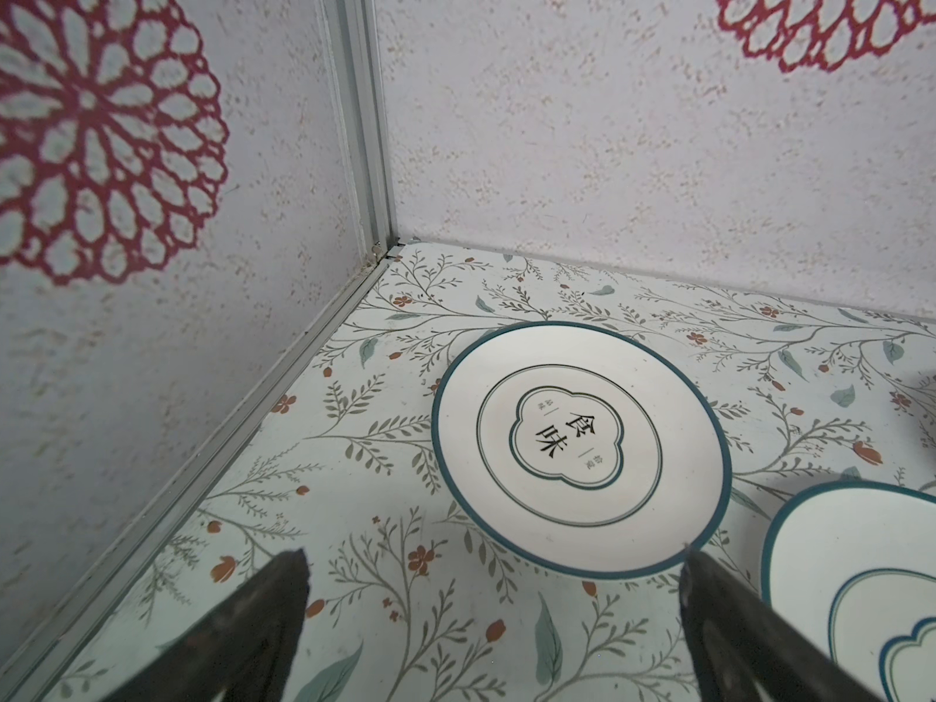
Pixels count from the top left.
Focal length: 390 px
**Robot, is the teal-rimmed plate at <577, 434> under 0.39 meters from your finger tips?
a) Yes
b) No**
a) Yes

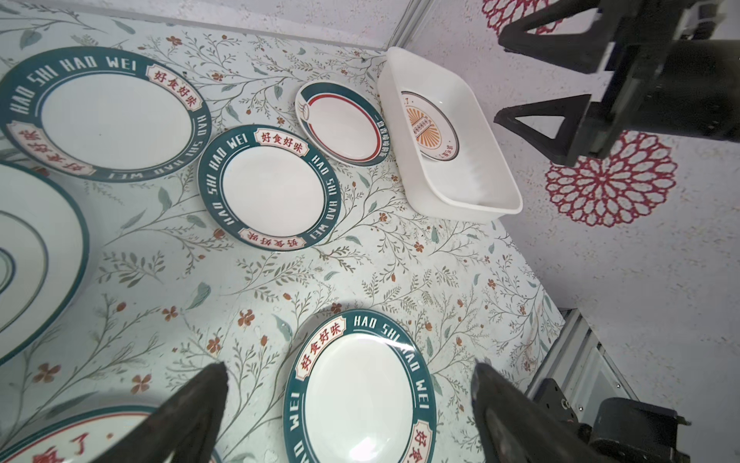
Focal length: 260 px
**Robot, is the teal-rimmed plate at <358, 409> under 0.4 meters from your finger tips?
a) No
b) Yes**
b) Yes

